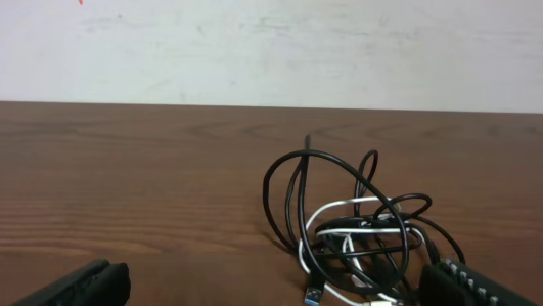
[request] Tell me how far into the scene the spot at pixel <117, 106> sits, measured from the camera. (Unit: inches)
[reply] approximately 22.8 in
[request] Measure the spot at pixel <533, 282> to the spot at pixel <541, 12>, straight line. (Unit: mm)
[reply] approximately 529 mm
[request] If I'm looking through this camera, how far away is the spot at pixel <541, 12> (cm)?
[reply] approximately 59.0 cm
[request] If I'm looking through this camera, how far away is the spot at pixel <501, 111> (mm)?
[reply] approximately 683 mm
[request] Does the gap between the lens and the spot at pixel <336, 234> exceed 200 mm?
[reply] yes
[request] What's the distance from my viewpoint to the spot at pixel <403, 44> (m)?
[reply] approximately 0.592 m
